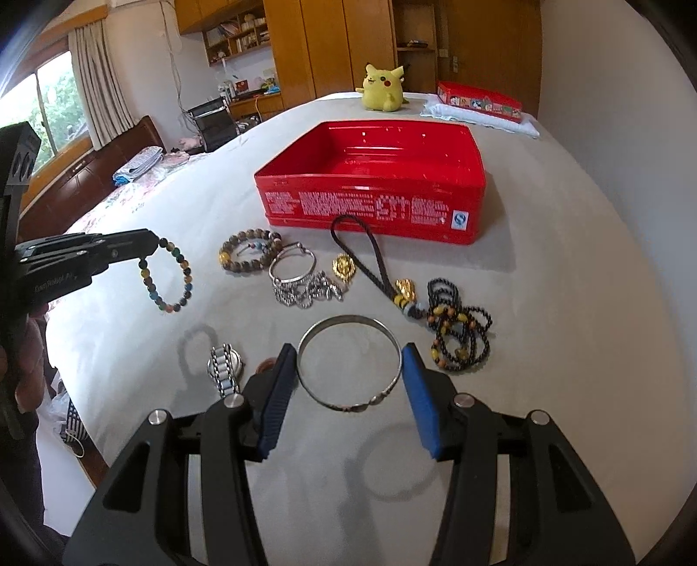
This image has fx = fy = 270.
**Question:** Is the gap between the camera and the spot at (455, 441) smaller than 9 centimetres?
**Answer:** Yep.

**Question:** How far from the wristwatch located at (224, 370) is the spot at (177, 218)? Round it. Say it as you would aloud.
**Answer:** Thirty-two centimetres.

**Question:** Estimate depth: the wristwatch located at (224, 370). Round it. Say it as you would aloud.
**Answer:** Eighteen centimetres.

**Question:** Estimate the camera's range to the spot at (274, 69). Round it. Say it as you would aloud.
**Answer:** Two hundred twenty-four centimetres.

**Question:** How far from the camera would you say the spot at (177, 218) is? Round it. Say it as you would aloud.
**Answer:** Thirty-seven centimetres.

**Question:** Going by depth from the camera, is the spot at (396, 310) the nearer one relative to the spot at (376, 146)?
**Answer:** Yep.

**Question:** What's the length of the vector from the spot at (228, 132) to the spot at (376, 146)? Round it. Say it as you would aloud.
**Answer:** Two hundred twenty-nine centimetres.

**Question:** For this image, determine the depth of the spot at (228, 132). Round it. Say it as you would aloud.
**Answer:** One hundred ninety-nine centimetres.

